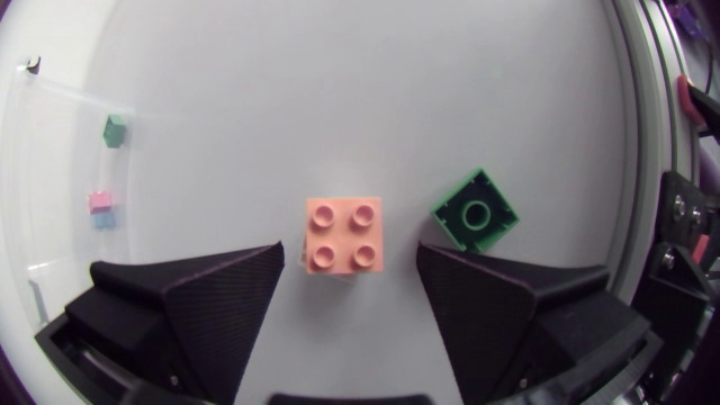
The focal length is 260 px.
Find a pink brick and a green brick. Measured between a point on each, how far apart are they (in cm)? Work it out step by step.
Pink brick: pixel (342, 234), depth ≈ 10.1 cm
Green brick: pixel (476, 216), depth ≈ 10.8 cm
Gap in the image plane ≈ 6.2 cm
Depth gap = 10.8 - 10.1 = 0.7 cm
Total distance = √(gap in the image plane² + depth gap²) = √(6.2² + 0.7²) = 6.2 cm
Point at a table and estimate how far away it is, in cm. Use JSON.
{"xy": [336, 91], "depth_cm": 14.4}
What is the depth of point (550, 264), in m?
0.109
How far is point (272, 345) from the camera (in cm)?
16.0
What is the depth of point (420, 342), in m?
0.131
